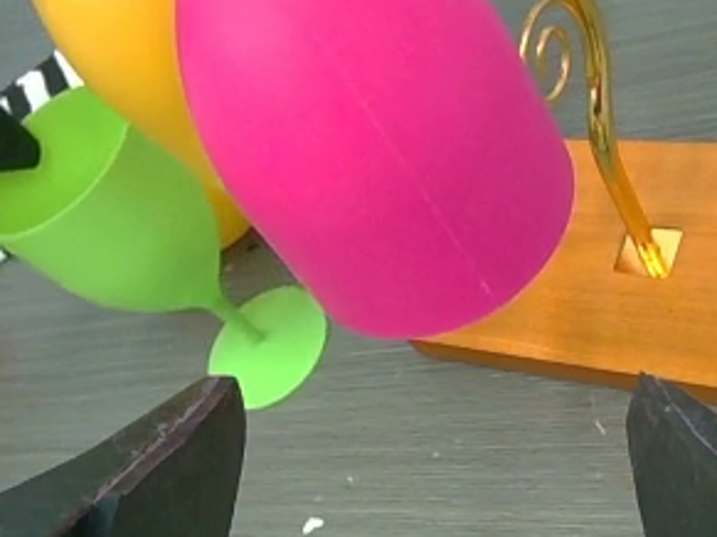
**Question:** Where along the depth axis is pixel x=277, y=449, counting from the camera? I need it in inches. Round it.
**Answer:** 19 inches

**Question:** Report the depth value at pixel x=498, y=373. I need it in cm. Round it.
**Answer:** 45 centimeters

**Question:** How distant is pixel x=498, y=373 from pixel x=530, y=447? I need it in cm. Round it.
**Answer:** 4 centimeters

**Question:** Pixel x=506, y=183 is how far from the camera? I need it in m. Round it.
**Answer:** 0.22 meters

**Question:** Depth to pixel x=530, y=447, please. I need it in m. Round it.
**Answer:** 0.42 meters

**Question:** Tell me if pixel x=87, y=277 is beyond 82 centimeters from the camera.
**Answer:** No

